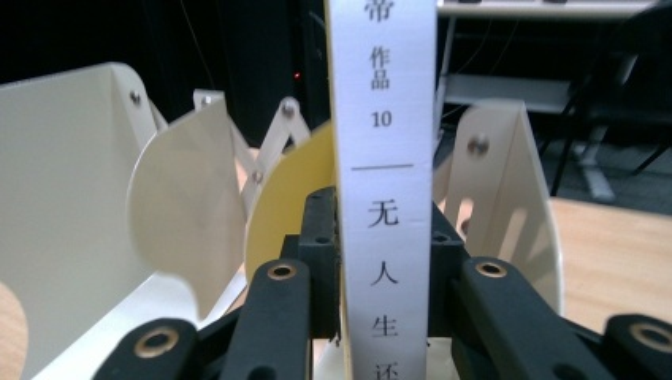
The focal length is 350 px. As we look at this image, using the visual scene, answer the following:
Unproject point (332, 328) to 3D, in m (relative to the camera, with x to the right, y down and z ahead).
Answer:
(-0.001, 0.031, 0.077)

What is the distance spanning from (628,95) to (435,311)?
5.549ft

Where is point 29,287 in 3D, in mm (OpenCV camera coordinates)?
(-190, 61, 212)

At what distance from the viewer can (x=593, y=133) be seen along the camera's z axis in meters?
1.641

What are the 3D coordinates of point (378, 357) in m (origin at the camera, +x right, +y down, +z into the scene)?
(0.009, 0.035, 0.072)

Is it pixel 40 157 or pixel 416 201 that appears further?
pixel 40 157

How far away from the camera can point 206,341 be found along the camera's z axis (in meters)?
0.062

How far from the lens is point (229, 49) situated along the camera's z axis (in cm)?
147.3

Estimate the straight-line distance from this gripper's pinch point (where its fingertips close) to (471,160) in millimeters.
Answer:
81

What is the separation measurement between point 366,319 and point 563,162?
5.321 ft

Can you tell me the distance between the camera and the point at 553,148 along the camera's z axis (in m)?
1.800

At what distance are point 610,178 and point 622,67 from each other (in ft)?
1.727

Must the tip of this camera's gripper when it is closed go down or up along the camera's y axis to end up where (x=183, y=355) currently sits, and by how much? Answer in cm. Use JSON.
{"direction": "down", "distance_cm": 1.9}

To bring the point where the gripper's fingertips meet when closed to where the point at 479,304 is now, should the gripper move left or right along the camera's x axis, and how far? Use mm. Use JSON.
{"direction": "right", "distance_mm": 17}

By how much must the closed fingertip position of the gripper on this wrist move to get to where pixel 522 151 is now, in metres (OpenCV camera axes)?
(0.072, -0.023, 0.035)

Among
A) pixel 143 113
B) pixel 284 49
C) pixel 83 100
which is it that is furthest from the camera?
pixel 284 49

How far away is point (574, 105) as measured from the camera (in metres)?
1.340

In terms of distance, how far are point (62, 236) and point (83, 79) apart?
0.336ft

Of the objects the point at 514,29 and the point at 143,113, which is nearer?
the point at 143,113

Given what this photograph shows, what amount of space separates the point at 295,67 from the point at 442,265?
156.3 cm

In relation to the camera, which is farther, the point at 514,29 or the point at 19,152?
the point at 514,29

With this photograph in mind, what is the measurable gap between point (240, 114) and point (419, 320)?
1670 mm

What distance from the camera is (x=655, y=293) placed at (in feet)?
0.895

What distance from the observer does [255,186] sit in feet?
0.830

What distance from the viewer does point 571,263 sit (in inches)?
11.87

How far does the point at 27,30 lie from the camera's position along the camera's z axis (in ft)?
3.201

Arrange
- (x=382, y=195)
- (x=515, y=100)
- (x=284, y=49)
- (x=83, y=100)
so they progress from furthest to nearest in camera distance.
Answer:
(x=515, y=100), (x=284, y=49), (x=83, y=100), (x=382, y=195)
